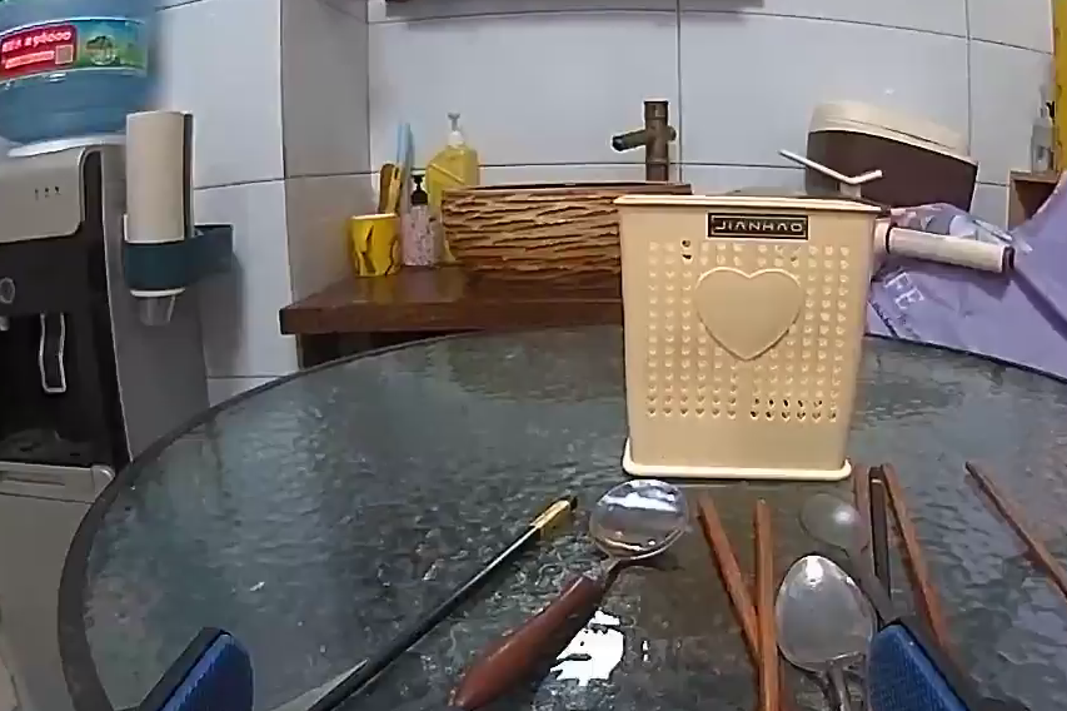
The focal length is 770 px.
**Question:** Splitting the picture with one vertical line so the wooden-handled spoon near (567, 605) and the thin black chopstick near (398, 642) land on different sides, which side gets the wooden-handled spoon near (567, 605): right or left?
[A] left
[B] right
**Answer:** [B] right

**Question:** To slide the wooden-handled spoon near (567, 605) until it touches the steel spoon near (829, 667), which way, right or left, must the wooden-handled spoon near (567, 605) be pushed as seen in the image?
[A] left
[B] right
**Answer:** [B] right

**Question:** If an object sitting exactly at the photo's centre swapped places with the cream perforated utensil holder near (738, 344), which way would the cream perforated utensil holder near (738, 344) move, right or left?
[A] left
[B] right
**Answer:** [A] left

